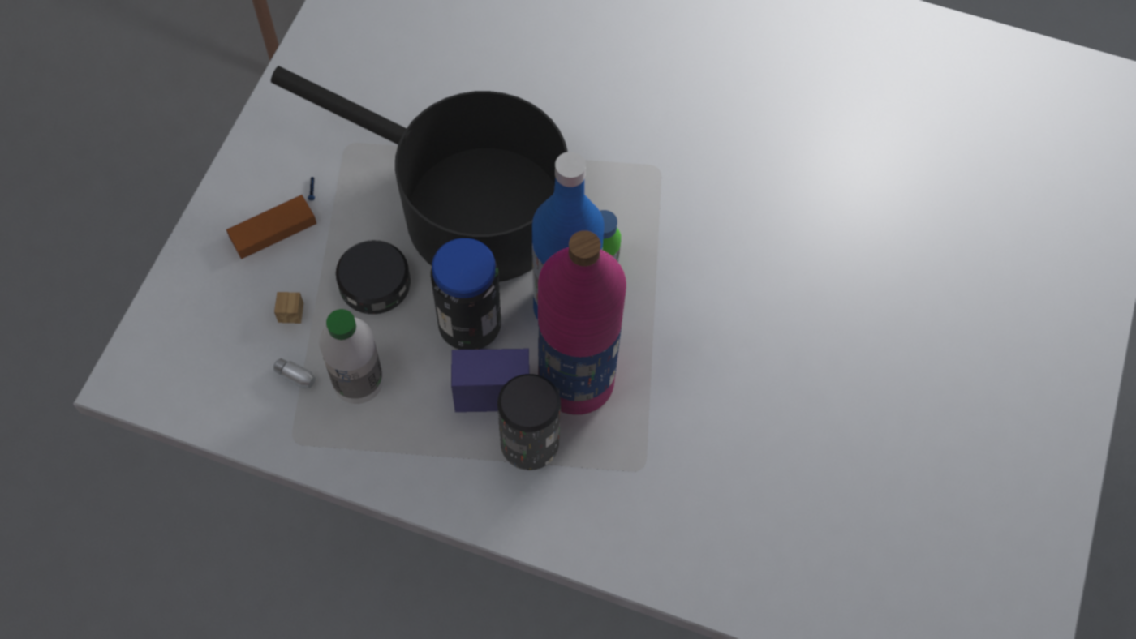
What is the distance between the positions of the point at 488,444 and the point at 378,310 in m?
0.209

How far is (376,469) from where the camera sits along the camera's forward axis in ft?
4.808

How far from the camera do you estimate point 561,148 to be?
1.543 metres

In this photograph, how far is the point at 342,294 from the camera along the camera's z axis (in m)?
1.538

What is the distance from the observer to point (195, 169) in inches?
107.35

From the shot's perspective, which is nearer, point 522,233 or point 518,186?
point 522,233

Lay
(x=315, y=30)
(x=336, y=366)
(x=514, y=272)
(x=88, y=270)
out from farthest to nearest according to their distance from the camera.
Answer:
(x=88, y=270)
(x=315, y=30)
(x=514, y=272)
(x=336, y=366)

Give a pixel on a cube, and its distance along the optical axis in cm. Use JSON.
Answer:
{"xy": [289, 307], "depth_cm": 152.4}

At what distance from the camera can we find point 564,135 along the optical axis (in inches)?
65.83

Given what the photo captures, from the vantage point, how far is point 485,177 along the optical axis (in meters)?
1.636

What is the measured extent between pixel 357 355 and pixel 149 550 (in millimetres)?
1154

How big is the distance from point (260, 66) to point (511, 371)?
164.7 cm

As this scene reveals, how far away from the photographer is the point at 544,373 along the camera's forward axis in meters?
1.447

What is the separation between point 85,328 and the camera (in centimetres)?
255.8

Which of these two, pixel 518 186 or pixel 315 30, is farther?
pixel 315 30

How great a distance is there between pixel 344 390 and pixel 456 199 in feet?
0.964

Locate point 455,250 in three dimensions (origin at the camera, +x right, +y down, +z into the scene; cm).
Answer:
(-12.1, -7.5, 142.7)

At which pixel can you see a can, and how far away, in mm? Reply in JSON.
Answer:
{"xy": [373, 276], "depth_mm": 1535}

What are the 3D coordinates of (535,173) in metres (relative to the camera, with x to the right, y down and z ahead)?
(-0.040, -0.182, 1.640)
